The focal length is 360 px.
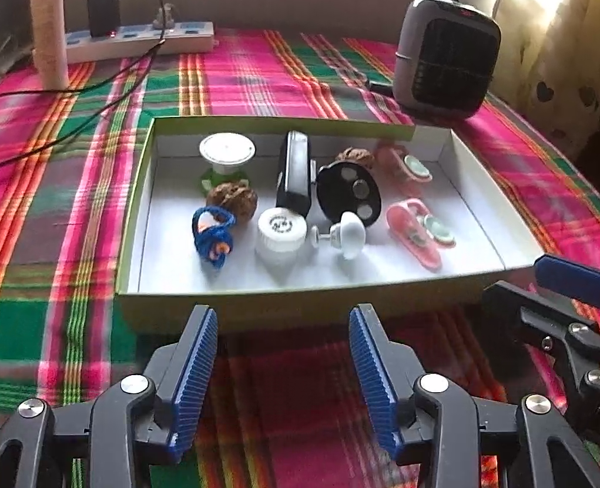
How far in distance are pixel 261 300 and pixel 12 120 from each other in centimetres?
32.0

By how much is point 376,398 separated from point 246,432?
8.1cm

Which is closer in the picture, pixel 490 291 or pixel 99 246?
pixel 490 291

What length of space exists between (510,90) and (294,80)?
0.644 metres

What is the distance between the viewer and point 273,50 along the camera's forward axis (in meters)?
0.451

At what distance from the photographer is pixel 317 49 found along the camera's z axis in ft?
1.588

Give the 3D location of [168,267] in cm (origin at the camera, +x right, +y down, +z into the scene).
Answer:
(-7.1, 1.3, 18.7)

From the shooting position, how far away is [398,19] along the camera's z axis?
0.607 metres

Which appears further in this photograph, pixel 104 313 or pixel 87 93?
pixel 87 93

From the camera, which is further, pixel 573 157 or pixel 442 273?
pixel 573 157

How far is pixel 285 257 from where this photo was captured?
0.202 m

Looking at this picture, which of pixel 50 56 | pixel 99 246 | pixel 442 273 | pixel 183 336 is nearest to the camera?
pixel 183 336

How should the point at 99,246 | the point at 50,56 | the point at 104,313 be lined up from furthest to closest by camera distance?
the point at 50,56 > the point at 99,246 > the point at 104,313

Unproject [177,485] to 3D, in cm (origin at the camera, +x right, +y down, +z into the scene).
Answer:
(-4.8, 10.0, 11.9)

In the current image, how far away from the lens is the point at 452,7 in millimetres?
290

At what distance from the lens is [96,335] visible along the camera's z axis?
0.508ft

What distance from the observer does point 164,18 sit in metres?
0.387

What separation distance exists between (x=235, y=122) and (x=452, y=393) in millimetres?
219

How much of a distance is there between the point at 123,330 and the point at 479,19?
41.8 cm

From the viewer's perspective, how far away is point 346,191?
0.725 feet

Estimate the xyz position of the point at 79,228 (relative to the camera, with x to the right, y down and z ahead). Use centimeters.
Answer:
(-13.7, -0.8, 19.6)

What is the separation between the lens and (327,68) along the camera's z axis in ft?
1.413

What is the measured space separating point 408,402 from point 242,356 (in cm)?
10.4
